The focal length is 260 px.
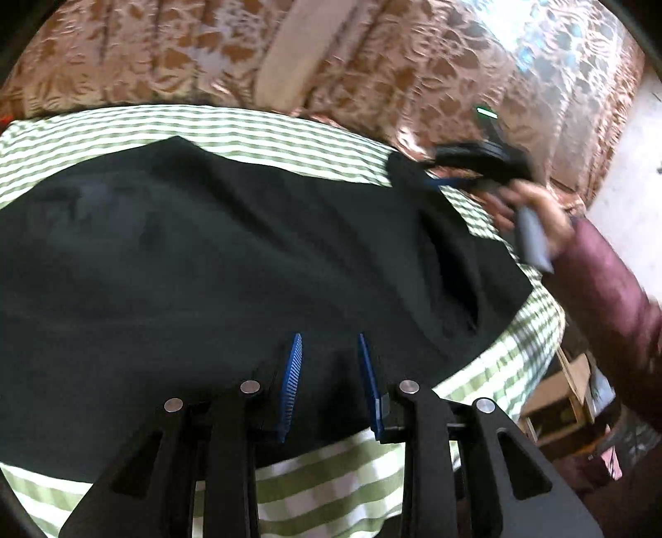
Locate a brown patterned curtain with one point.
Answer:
(166, 54)

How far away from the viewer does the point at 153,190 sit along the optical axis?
5.82 inches

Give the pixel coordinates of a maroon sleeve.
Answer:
(600, 282)

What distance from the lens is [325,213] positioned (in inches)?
8.33

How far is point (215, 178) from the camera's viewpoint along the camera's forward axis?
0.568 ft

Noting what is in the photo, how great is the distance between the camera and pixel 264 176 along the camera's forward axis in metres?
0.199

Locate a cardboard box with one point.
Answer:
[555,397]

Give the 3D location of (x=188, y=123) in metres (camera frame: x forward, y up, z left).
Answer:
(0.268, 0.215, 0.201)

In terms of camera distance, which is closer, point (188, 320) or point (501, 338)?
point (188, 320)

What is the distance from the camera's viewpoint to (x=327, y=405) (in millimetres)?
129

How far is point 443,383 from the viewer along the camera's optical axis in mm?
178

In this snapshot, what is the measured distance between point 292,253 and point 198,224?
0.070 meters

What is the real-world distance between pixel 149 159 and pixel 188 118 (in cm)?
19.2

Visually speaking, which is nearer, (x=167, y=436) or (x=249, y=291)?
(x=167, y=436)

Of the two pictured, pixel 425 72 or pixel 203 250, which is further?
pixel 425 72

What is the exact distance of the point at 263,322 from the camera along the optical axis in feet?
0.470

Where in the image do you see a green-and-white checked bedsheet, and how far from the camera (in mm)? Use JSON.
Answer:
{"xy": [290, 133], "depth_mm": 352}

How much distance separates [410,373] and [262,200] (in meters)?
0.170

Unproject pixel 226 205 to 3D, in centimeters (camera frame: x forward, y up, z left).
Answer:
(17.1, 5.2, 7.7)

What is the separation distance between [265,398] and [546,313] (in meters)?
0.575

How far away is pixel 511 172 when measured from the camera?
8.36 inches
